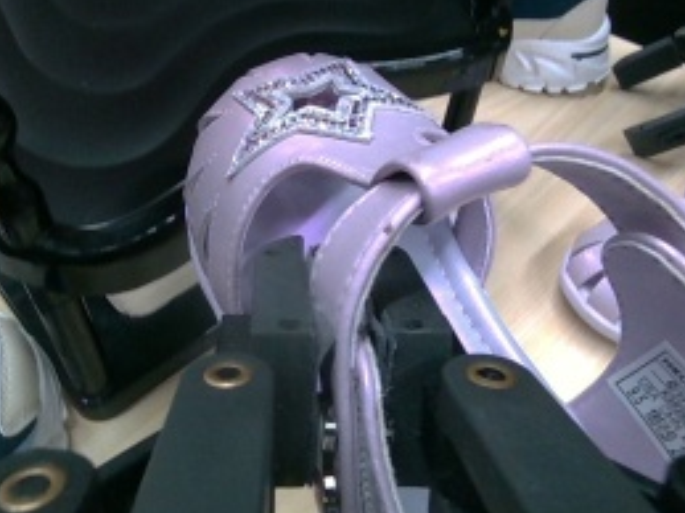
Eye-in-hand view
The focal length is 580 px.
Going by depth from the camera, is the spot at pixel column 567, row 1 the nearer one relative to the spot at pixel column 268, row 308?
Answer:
No
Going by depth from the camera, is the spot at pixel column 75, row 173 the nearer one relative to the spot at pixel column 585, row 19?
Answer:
Yes
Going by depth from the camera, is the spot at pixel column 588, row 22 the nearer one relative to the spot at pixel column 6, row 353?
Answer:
No
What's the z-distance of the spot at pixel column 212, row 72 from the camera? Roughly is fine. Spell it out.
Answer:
Twenty-two centimetres
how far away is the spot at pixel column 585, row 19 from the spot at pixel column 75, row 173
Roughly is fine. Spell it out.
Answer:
Thirty-seven centimetres
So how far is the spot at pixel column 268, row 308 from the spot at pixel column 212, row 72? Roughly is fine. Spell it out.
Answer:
Sixteen centimetres
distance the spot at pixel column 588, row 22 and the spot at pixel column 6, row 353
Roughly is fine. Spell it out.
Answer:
Forty-two centimetres
